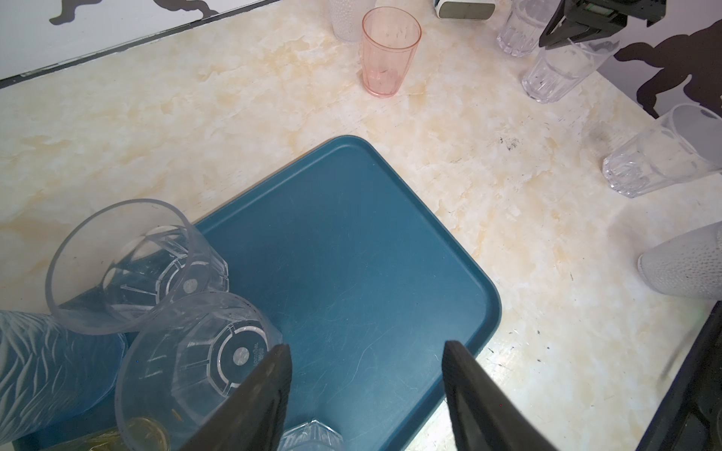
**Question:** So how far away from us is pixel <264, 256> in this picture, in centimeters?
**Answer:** 26.2

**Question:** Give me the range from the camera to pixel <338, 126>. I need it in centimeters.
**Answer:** 33.9

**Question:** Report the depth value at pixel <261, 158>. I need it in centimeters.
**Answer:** 30.9

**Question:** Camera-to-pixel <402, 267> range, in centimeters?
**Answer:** 27.5

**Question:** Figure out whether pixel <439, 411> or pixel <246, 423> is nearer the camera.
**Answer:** pixel <246, 423>

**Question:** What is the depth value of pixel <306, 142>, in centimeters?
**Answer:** 32.5

